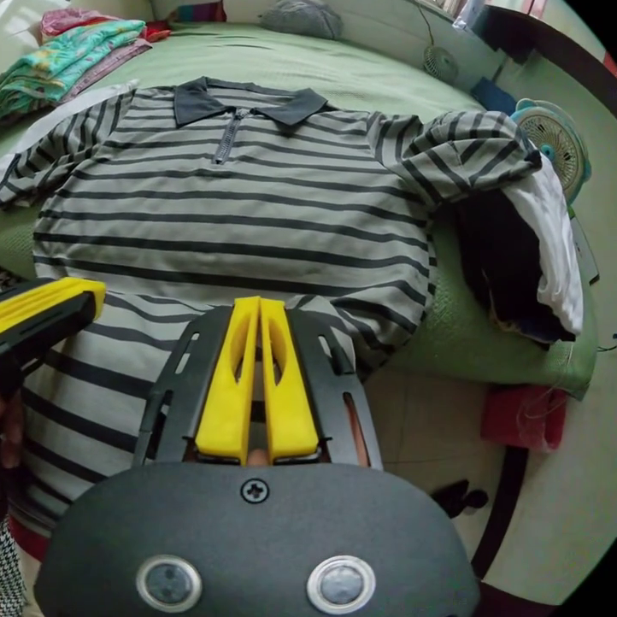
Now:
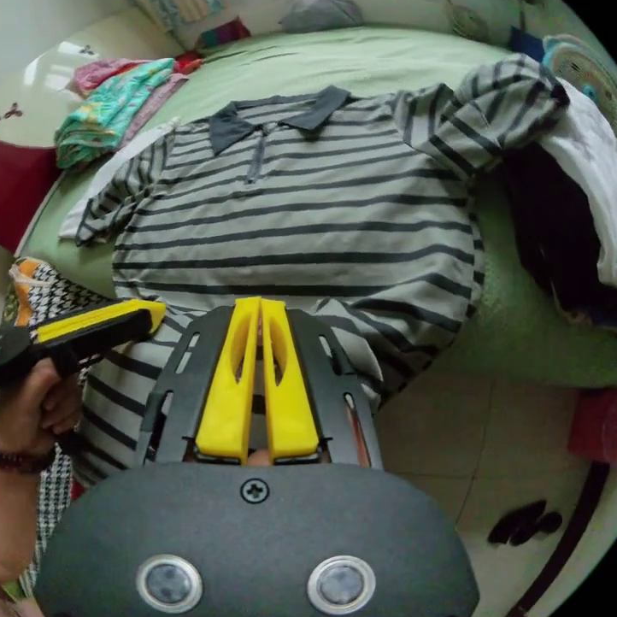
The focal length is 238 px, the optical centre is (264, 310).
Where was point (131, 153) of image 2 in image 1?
[77, 108]
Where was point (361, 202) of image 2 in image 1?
[336, 206]
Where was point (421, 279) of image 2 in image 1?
[391, 284]
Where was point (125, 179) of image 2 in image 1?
[65, 134]
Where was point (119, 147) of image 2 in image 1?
[61, 102]
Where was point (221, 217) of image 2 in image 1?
[181, 194]
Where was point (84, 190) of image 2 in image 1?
[12, 144]
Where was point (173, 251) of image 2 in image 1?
[114, 225]
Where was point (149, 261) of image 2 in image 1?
[81, 234]
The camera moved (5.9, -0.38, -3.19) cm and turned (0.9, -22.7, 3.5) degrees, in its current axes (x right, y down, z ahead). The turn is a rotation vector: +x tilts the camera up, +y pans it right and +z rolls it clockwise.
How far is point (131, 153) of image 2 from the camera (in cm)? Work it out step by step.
Same point in image 1: (77, 108)
Lens distortion: too large to triangulate
Depth ~ 49.6 cm
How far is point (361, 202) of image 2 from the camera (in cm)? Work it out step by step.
Same point in image 1: (336, 206)
Lens distortion: too large to triangulate
Depth ~ 23.7 cm
